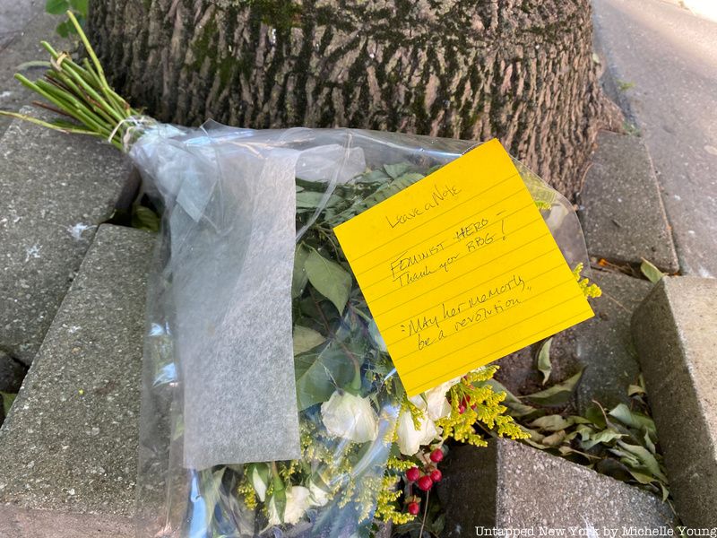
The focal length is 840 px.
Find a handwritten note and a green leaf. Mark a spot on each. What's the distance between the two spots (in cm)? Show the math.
Handwritten note: at (460, 269), depth ≈ 43.5 cm
Green leaf: at (329, 279), depth ≈ 45.5 cm
Gap in the image plane ≈ 6.9 cm
Depth gap = 45.5 − 43.5 = 2.0 cm
Distance = √(gap in the image plane² + depth gap²) = √(6.9² + 2.0²) = 7.2 cm
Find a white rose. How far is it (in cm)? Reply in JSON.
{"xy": [349, 417], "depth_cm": 44.1}
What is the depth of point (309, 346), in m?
0.456
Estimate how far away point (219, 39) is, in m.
0.590
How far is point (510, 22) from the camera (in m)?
0.554
